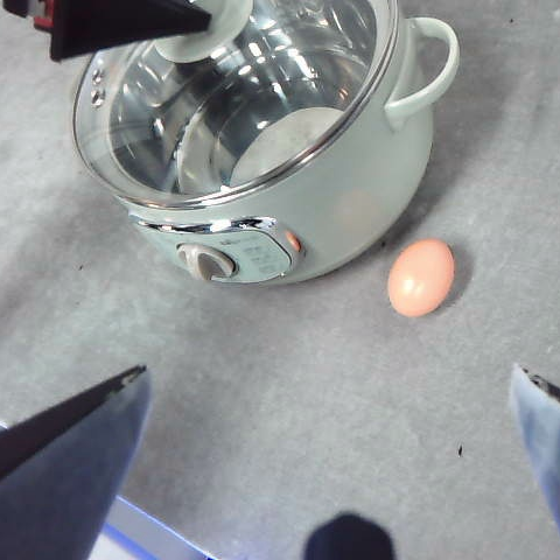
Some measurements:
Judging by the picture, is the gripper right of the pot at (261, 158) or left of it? right
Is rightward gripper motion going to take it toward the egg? yes
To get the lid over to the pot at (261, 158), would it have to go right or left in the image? right
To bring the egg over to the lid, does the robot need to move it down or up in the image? up
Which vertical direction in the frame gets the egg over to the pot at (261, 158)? up
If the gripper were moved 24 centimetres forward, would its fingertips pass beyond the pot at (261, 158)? no
